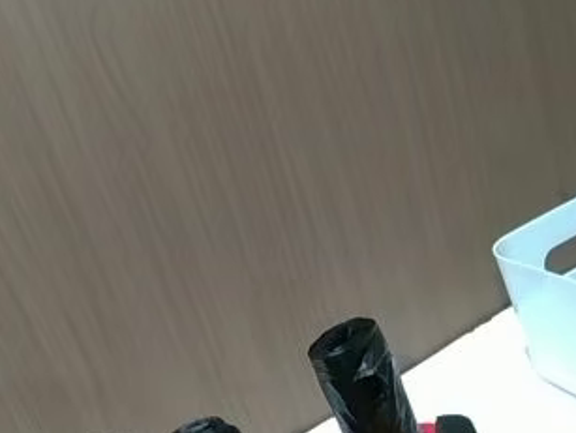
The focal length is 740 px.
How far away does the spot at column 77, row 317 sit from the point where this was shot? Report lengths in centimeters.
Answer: 52 centimeters
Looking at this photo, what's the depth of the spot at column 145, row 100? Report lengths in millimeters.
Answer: 524 millimeters
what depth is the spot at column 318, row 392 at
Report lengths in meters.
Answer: 0.63 meters
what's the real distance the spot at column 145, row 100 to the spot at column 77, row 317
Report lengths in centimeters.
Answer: 16 centimeters
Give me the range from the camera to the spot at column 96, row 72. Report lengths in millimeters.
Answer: 505 millimeters
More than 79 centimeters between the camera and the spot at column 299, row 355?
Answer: No
